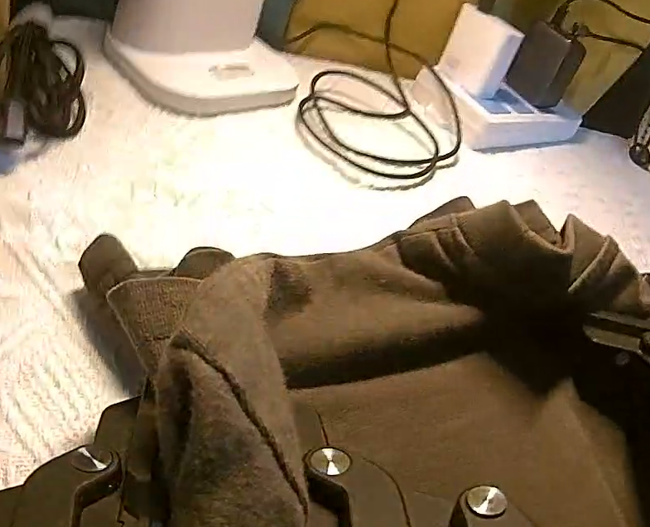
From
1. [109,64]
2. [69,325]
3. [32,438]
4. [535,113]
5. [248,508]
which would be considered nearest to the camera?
[248,508]

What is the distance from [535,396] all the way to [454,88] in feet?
0.897

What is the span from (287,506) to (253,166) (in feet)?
0.652

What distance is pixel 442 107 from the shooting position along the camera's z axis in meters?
0.377

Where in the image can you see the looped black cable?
[373,126]

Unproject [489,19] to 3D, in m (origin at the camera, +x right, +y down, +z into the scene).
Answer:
(0.134, -0.179, 0.342)

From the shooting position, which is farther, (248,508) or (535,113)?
(535,113)

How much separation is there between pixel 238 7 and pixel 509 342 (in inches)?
8.98

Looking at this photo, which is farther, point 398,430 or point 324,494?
point 398,430

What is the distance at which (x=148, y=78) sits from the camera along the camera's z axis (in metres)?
0.253

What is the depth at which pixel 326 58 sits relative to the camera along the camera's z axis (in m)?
0.363

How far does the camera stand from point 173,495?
70 millimetres

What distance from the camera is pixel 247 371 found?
0.080 meters

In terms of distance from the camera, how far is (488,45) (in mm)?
351

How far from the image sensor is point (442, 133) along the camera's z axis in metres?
0.357

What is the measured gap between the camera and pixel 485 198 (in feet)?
1.026

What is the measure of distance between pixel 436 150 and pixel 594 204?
15.8 cm

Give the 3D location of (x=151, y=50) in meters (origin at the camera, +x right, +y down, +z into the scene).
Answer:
(-0.097, -0.125, 0.266)
